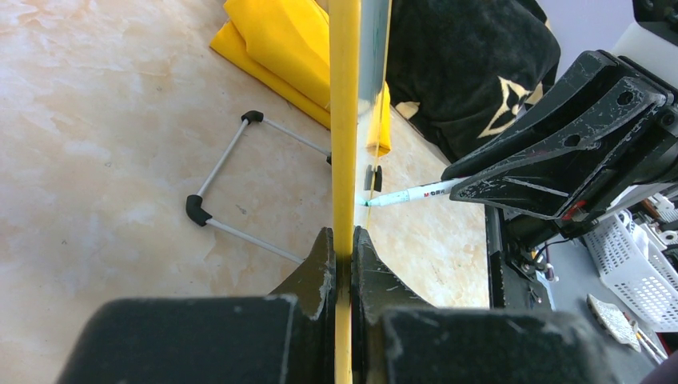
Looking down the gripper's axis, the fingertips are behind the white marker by 76 millimetres.
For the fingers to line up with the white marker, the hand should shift 61 millimetres to the right.
